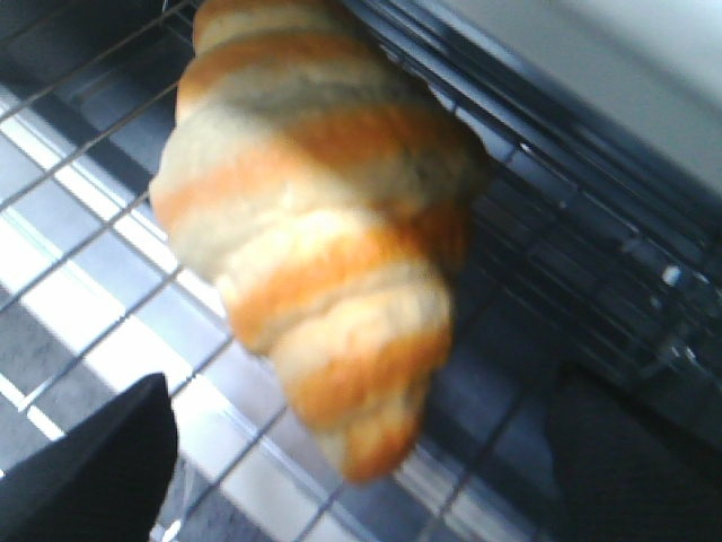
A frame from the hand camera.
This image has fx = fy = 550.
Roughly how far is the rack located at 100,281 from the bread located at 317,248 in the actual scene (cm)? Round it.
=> approx 10 cm
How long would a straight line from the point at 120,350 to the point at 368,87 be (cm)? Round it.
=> Looks like 11 cm.
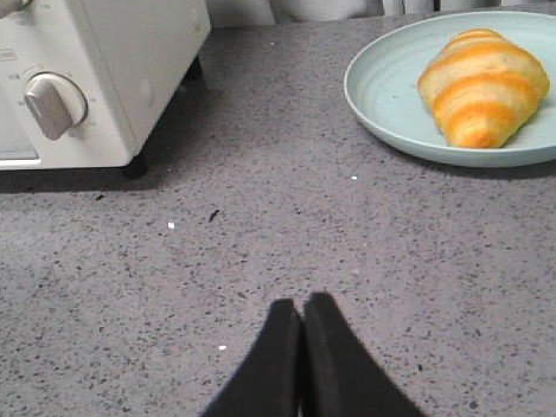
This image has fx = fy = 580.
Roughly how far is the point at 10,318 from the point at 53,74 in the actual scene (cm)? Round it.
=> approx 14 cm
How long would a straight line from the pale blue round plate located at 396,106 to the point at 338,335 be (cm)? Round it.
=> Looks like 36 cm.
